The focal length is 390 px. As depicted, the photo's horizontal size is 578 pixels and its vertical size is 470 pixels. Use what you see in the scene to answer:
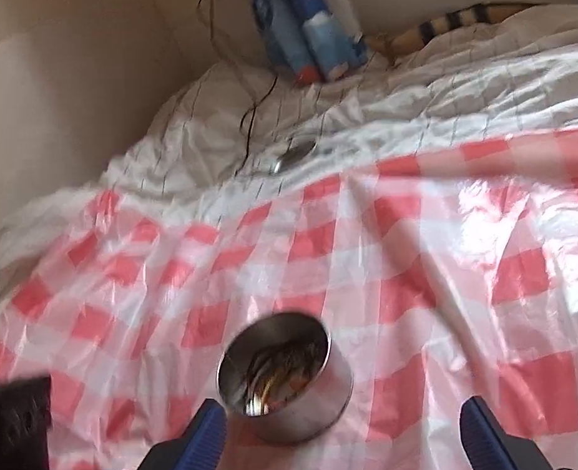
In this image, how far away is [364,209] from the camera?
44.6cm

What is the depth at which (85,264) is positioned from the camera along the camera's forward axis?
1.741ft

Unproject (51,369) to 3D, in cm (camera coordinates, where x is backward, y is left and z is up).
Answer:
(-40.1, 31.0, -15.1)

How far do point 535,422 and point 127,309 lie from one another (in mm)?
515

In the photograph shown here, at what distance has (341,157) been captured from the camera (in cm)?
62.2

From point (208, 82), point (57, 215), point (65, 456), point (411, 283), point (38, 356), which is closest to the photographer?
point (411, 283)

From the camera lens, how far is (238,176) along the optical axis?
80.6 centimetres

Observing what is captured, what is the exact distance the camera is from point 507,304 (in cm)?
24.9

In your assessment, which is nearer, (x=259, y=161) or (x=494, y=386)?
(x=494, y=386)

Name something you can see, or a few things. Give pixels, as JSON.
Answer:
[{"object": "metal tin", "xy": [289, 388]}]

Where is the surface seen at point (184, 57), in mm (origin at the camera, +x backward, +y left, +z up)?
(-1225, 380, 637)

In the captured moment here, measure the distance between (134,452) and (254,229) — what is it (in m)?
0.33

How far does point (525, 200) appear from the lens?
33.8 cm

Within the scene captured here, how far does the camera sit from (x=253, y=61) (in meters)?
1.00

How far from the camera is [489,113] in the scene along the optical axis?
55.3 centimetres

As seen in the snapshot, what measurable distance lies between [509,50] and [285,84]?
0.53 metres

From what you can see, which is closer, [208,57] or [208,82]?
[208,82]

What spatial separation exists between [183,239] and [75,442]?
347mm
